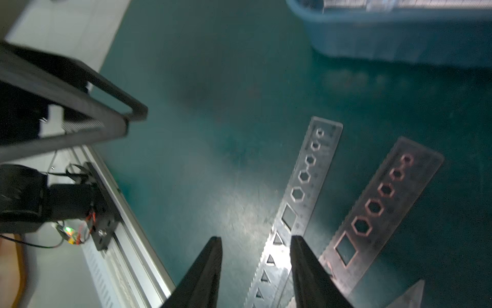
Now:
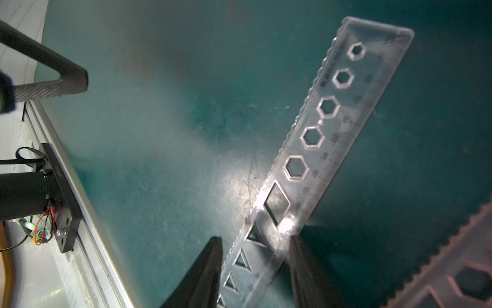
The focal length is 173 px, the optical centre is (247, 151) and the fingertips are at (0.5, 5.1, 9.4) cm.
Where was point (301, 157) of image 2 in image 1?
[300, 188]
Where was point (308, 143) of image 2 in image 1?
[302, 179]
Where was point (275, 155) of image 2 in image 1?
[284, 185]
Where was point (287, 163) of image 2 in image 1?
[292, 192]
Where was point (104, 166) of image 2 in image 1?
[148, 180]
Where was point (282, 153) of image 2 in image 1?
[289, 186]
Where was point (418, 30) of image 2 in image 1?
[346, 123]
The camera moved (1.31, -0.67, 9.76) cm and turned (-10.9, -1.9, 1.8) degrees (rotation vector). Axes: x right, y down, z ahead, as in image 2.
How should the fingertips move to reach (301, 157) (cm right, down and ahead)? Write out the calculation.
Same point in image 1: (300, 188)
Lens distortion: small
Corrected for the turn = (300, 188) rotated by (10.9, 1.9, -1.8) degrees = (306, 153)
Disparity in x = 306 − 301 = 5 px, too small to triangulate
Depth by eye ≈ 10.1 cm
Right of the camera = (x − centre x) × depth ÷ focal length = (301 − 247) × 10.1 ÷ 173 = 3.2 cm
Down from the camera = (y − centre y) × depth ÷ focal length = (157 − 151) × 10.1 ÷ 173 = 0.4 cm
From the fingertips = (right, down, depth) − fingertips = (3.2, 0.4, 10.1) − (0.5, 5.1, 9.4) = (2.7, -4.7, 0.7) cm
Between the fingers? no
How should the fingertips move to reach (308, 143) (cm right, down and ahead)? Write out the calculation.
Same point in image 1: (302, 179)
Lens distortion: small
Corrected for the turn = (302, 179) rotated by (10.9, 1.9, -1.8) degrees = (308, 144)
Disparity in y = 144 − 143 = 1 px, too small to triangulate
Depth by eye ≈ 10.0 cm
Right of the camera = (x − centre x) × depth ÷ focal length = (308 − 247) × 10.0 ÷ 173 = 3.5 cm
Down from the camera = (y − centre y) × depth ÷ focal length = (143 − 151) × 10.0 ÷ 173 = -0.5 cm
From the fingertips = (right, down, depth) − fingertips = (3.5, -0.5, 10.0) − (0.5, 5.1, 9.4) = (3.0, -5.6, 0.6) cm
Between the fingers? no
